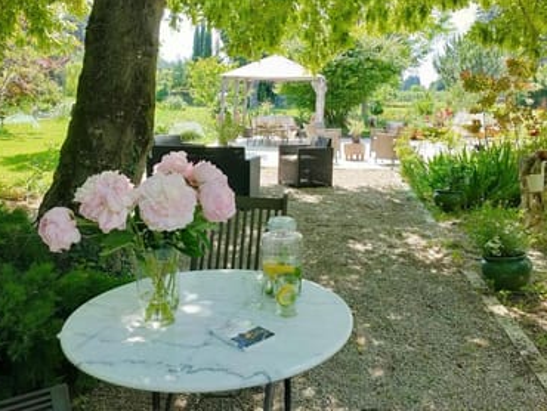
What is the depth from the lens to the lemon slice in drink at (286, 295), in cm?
188.2
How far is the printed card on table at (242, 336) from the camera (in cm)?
175.7
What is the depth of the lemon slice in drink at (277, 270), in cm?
192.0
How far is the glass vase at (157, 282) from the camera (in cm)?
181.2
